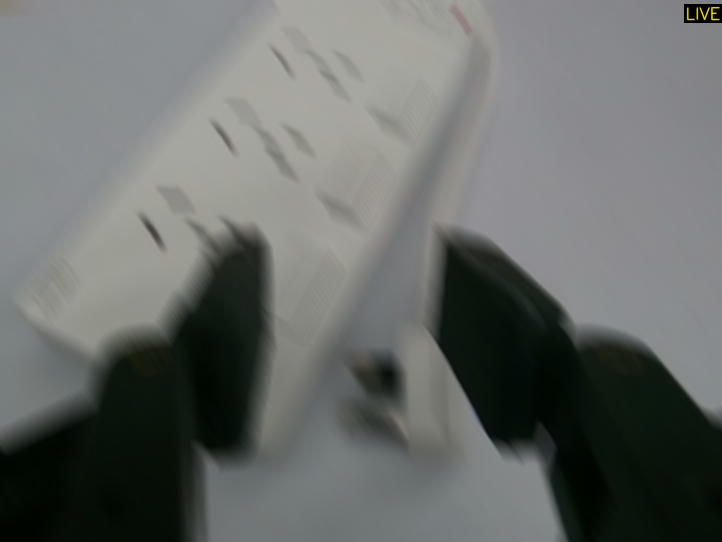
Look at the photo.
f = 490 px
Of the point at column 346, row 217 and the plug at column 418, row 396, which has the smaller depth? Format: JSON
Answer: {"estimate": "plug at column 418, row 396"}
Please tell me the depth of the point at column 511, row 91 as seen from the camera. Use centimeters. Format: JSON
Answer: {"estimate_cm": 23.8}
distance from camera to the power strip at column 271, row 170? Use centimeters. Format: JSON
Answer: {"estimate_cm": 17.0}
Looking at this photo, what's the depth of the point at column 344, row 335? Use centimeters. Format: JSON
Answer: {"estimate_cm": 17.5}
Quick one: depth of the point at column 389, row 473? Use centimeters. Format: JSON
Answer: {"estimate_cm": 15.9}
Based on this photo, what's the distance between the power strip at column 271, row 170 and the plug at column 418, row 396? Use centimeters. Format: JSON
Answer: {"estimate_cm": 9.0}
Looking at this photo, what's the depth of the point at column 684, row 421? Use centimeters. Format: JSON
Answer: {"estimate_cm": 6.5}
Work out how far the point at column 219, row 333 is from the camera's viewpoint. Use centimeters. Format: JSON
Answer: {"estimate_cm": 7.5}
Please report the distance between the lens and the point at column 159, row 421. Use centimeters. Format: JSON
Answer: {"estimate_cm": 5.9}
